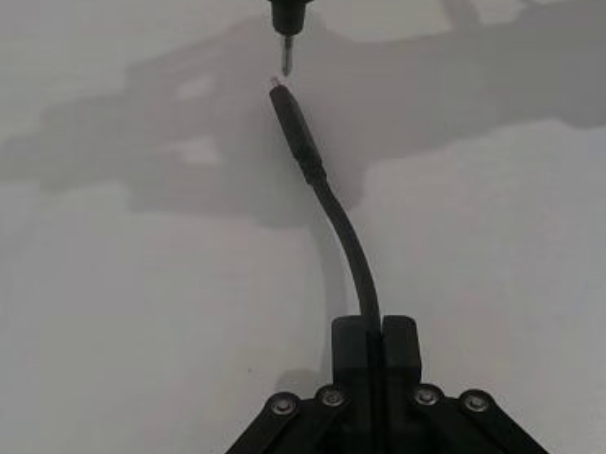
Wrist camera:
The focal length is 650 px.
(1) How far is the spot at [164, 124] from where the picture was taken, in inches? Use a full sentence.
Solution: As far as I can tell, the spot at [164, 124] is 9.3 inches from the camera.
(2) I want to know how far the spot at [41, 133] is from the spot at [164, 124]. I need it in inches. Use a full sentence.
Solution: The spot at [164, 124] lies at a distance from the spot at [41, 133] of about 1.7 inches.
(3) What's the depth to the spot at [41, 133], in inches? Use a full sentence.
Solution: The distance from the camera to the spot at [41, 133] is 9.5 inches.
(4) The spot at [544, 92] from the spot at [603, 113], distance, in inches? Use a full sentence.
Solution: The segment joining the spot at [544, 92] and the spot at [603, 113] has a length of 0.8 inches.
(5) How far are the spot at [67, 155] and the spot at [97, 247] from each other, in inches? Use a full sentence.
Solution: distance from the spot at [67, 155] to the spot at [97, 247] is roughly 1.7 inches
